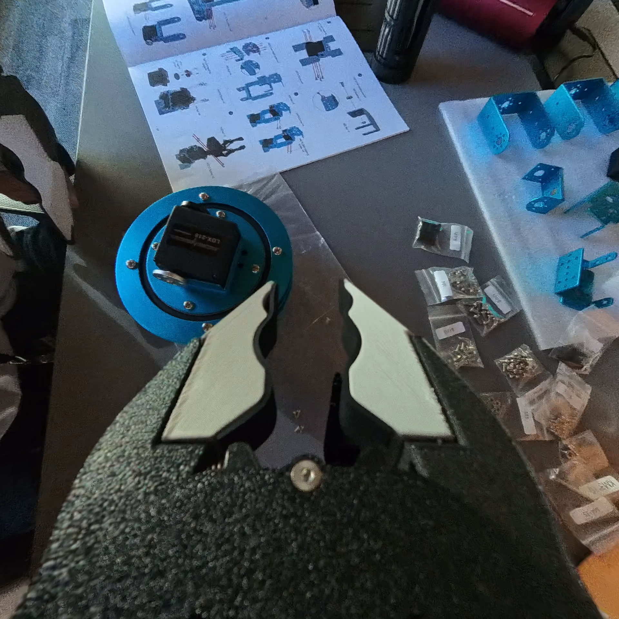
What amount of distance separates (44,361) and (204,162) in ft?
1.09

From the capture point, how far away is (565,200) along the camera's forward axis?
294mm

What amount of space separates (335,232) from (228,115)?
19.8cm

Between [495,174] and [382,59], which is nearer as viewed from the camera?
[495,174]

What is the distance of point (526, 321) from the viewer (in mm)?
259

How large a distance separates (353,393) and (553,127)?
406 mm

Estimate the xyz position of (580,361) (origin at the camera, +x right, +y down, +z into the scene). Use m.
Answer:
(0.257, 0.050, 0.246)

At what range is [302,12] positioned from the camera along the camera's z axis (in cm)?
35.1

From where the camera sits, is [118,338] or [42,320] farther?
[42,320]

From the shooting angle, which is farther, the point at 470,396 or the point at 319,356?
the point at 319,356

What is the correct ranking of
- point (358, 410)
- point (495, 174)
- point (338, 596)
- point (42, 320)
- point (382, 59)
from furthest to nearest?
point (42, 320)
point (382, 59)
point (495, 174)
point (358, 410)
point (338, 596)

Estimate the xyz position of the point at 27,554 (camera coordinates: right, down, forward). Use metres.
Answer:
(-0.407, 0.354, 0.375)

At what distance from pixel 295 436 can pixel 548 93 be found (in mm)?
518

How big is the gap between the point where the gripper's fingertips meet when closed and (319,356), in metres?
0.11

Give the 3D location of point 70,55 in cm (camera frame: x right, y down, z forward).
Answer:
(-121.6, -129.1, 132.1)

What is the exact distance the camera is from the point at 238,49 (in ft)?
1.09

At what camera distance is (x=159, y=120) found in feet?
1.00

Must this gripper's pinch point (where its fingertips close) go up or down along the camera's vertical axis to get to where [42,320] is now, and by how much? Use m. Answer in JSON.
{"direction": "down", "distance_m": 0.031}

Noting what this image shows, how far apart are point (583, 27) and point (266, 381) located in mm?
671

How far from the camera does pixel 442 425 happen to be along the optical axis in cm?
6.5

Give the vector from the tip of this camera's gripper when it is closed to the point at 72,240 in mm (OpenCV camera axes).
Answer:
(-193, -42, 60)

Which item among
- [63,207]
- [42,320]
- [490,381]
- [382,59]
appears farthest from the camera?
[42,320]

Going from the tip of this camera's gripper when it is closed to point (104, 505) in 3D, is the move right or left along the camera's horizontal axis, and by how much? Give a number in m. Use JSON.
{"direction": "left", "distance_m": 0.039}

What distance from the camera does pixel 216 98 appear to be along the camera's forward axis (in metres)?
0.32

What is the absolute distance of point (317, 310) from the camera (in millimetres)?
253

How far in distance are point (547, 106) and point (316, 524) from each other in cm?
50.0

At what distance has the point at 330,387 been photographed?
0.23 meters
